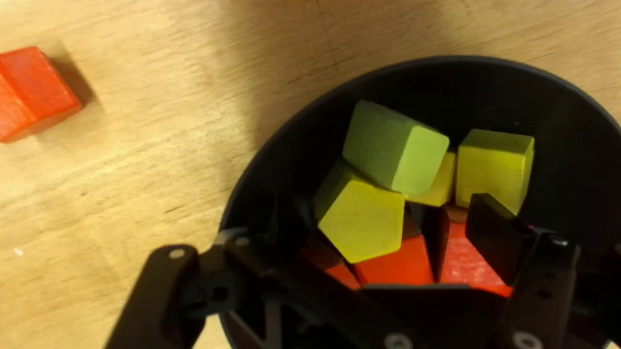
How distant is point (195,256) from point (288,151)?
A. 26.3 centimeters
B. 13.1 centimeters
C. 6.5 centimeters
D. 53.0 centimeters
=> C.
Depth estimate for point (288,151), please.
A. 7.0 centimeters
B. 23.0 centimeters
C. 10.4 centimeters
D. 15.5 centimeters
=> D.
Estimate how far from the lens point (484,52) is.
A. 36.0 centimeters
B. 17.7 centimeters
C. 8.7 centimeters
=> B.
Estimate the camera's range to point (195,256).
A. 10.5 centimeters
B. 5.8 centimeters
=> A.
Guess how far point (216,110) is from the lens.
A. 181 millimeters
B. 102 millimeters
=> A.
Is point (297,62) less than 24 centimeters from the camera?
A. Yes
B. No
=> A.
